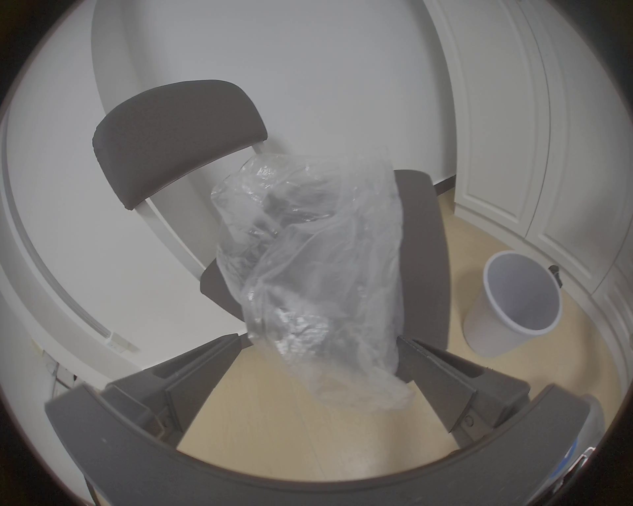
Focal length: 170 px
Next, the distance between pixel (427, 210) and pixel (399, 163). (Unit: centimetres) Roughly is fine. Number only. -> 70
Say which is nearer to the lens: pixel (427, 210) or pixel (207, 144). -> pixel (427, 210)
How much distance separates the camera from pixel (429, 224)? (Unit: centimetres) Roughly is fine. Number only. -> 18
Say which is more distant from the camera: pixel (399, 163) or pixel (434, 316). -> pixel (399, 163)
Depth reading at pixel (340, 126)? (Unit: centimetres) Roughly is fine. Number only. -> 56
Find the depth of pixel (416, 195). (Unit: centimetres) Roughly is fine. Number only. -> 24
